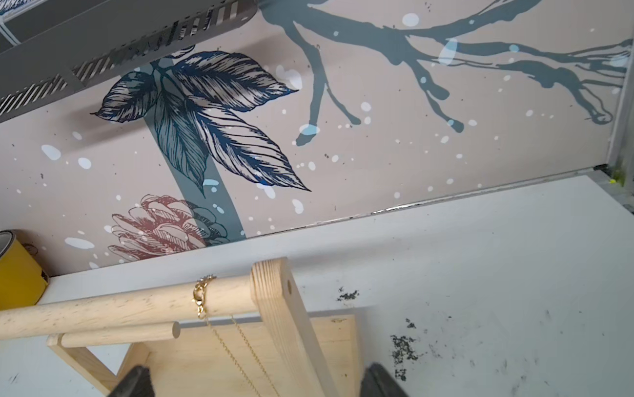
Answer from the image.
Question: please estimate depth for the spot at (161, 140)
1) 35.3 cm
2) 51.3 cm
3) 24.3 cm
4) 74.5 cm
Answer: 2

Question: Which has more distance from the camera: the spot at (287, 333) or the spot at (16, 274)?
1) the spot at (16, 274)
2) the spot at (287, 333)
Answer: 1

Question: Can you tell me whether the spot at (333, 391) or the spot at (592, 387) is closer to the camera?
1) the spot at (333, 391)
2) the spot at (592, 387)
Answer: 1

